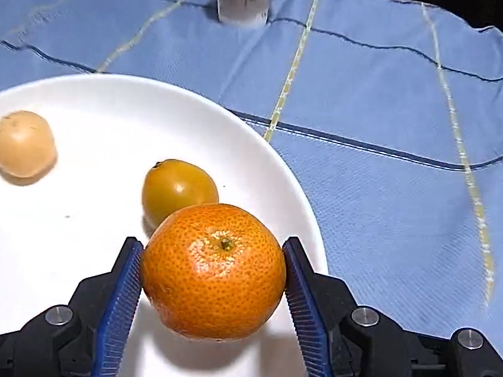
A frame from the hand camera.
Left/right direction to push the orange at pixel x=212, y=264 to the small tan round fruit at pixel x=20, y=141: left.
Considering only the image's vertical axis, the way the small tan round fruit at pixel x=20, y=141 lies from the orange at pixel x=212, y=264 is up.
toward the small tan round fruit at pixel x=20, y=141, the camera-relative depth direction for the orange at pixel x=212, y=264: farther
